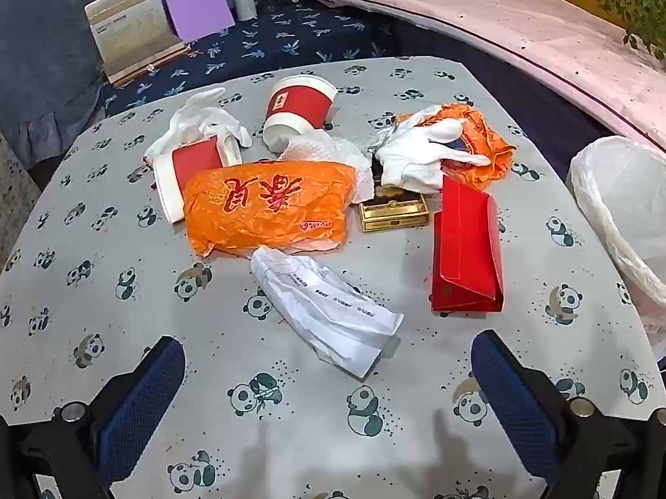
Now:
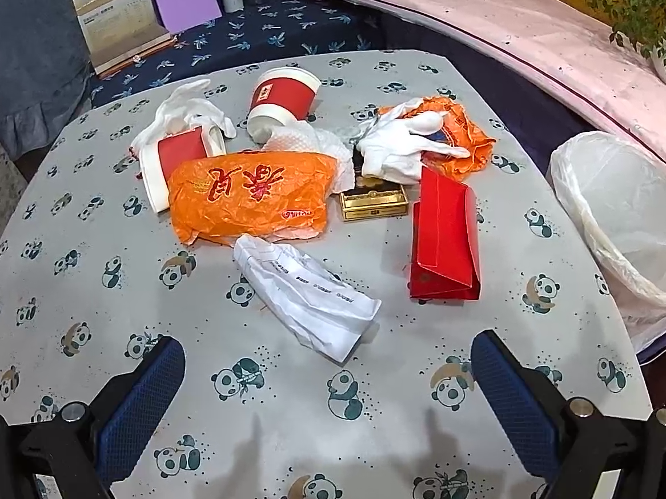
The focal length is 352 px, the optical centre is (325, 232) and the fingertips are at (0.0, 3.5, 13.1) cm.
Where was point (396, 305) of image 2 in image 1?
[417, 318]
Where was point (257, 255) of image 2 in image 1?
[275, 267]
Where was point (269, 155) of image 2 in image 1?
[286, 164]
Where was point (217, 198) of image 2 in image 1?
[234, 209]
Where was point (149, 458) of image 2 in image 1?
[162, 473]
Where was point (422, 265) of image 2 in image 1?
[444, 276]
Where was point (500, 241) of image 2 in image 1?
[522, 251]
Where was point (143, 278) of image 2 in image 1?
[158, 290]
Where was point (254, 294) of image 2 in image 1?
[272, 307]
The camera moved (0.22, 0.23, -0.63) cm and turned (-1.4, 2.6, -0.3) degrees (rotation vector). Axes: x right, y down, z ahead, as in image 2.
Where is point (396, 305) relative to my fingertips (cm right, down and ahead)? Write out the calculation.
Same point in image 1: (417, 318)
Lens distortion: small
Corrected for the turn = (417, 318) rotated by (1.4, -2.6, 0.3) degrees = (399, 309)
Disparity in y = 309 - 305 = 4 px, too small to triangulate
Estimated depth ~ 24.4 cm
Right of the camera ~ 5.1 cm
Down from the camera ~ 5.2 cm
From the fingertips = (right, down, depth) - fingertips = (5.1, 5.2, 24.4) - (0.0, 3.5, 13.1) = (5.1, 1.7, 11.3) cm
Between the fingers? no
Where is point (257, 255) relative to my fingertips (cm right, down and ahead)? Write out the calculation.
Same point in image 1: (275, 267)
Lens distortion: small
Corrected for the turn = (275, 267) rotated by (1.4, -2.6, 0.3) degrees = (259, 258)
Disparity in y = 258 - 255 = 3 px, too small to triangulate
Estimated depth ~ 24.8 cm
Right of the camera = (x - centre x) * depth / focal length = (257 - 325) * 24.8 / 352 = -4.8 cm
Down from the camera = (y - centre y) * depth / focal length = (255 - 232) * 24.8 / 352 = 1.6 cm
From the fingertips = (right, down, depth) - fingertips = (-4.8, 1.6, 24.8) - (0.0, 3.5, 13.1) = (-4.8, -1.9, 11.7) cm
Between the fingers? no
